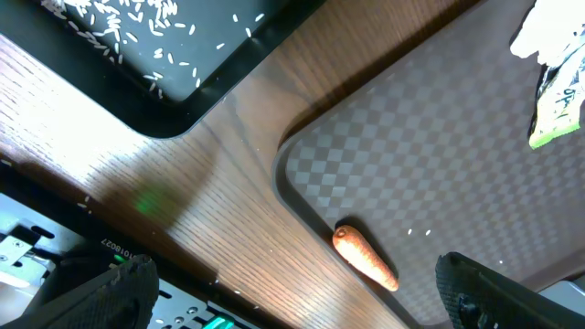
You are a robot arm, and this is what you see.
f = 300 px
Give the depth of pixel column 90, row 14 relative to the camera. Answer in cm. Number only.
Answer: 17.3
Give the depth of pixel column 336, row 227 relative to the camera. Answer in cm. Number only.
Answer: 29.9
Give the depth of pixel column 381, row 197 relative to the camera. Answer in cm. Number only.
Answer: 28.9
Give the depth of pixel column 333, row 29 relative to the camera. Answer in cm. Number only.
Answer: 20.6
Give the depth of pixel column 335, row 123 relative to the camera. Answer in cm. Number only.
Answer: 24.1
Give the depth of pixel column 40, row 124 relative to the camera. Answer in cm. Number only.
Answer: 20.1
